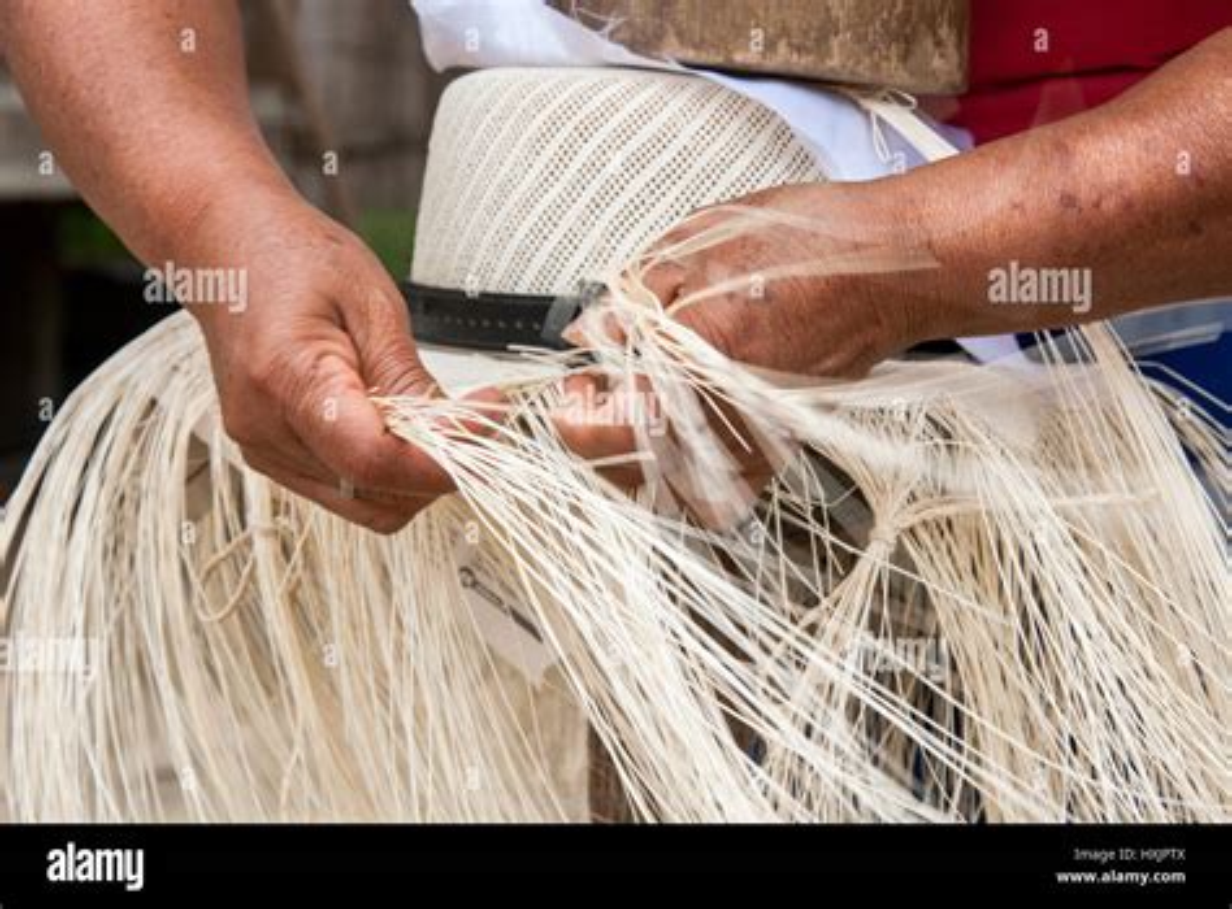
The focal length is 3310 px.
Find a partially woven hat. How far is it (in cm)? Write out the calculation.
Location: (583, 172)
Edges: (422, 209), (786, 125)
Size in pixels = √((786 − 422)² + (209 − 125)²) = 374 px
Real size ≈ 17.0 cm
Distance = focal length × real size / size in pixels = 3310 × 17.0 / 374 = 150.5 cm
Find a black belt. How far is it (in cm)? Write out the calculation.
Location: (492, 318)
Edges: (411, 315), (575, 318)
Size in pixels = √((575 − 411)² + (318 − 315)²) = 164 px
Real size ≈ 7.5 cm
Distance = focal length × real size / size in pixels = 3310 × 7.5 / 164 = 151.4 cm
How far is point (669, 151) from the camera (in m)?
1.490
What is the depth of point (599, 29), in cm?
151.0
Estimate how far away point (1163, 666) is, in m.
1.508
